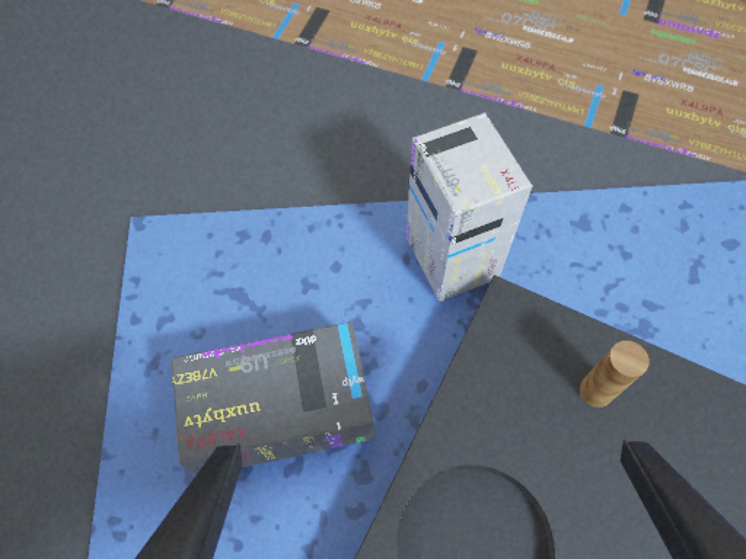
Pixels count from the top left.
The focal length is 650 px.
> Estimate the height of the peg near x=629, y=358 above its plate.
3.5 centimeters.
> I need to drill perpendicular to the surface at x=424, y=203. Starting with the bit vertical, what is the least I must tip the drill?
90 deg.
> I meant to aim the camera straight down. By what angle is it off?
26 deg.
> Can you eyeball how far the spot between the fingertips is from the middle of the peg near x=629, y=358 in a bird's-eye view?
7.5 centimeters.
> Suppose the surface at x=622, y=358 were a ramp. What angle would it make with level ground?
0 deg.
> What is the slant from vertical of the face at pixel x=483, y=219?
0 deg.
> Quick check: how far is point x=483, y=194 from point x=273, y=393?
10.0 centimeters.
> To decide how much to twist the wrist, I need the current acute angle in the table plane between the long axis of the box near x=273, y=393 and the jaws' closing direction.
12 deg.
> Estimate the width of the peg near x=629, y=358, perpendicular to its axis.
1.2 centimeters.
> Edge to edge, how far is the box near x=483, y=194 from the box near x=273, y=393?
4.0 centimeters.
